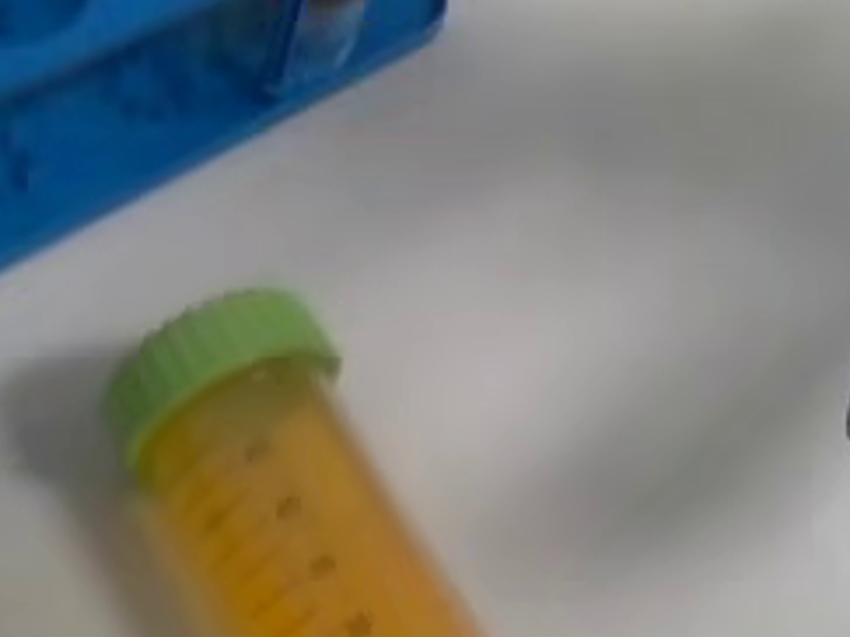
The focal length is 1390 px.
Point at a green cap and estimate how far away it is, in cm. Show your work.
Pixel: (239, 334)
Endpoints: (105, 420), (312, 317)
Apparent span = √((312 − 105)² + (420 − 317)²) = 231 px
True span ≈ 3.2 cm
Depth = focal length × true span / apparent span = 1390 × 3.2 / 231 = 19.3 cm
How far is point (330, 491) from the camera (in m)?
0.19
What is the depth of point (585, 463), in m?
0.22
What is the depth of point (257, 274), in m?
0.23
